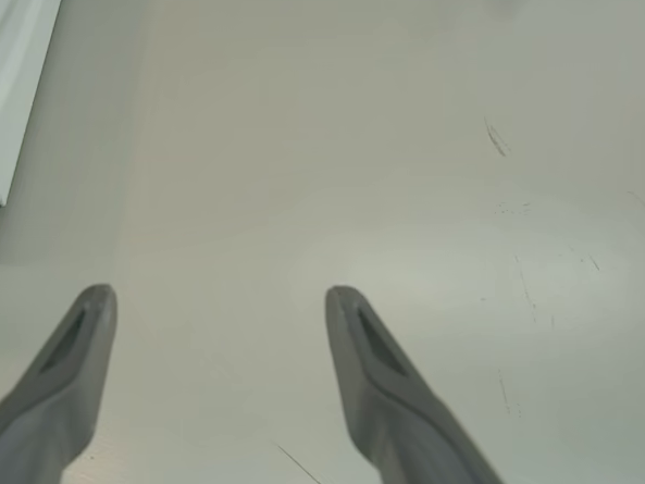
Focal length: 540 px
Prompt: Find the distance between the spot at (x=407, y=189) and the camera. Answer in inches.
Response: ~22.0 in

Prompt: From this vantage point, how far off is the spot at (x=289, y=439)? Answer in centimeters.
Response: ~38.6 cm

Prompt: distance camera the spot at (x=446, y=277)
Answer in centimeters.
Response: ~50.7 cm

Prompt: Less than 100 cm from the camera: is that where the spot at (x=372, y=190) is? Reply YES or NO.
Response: YES

